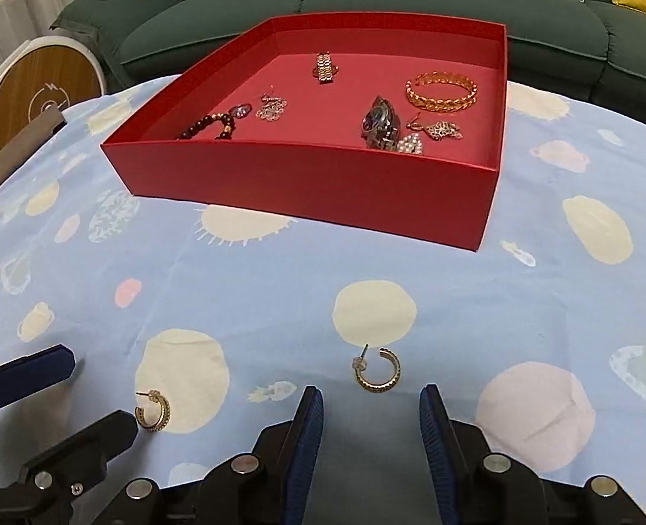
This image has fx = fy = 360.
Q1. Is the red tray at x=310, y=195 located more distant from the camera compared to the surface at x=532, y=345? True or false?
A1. True.

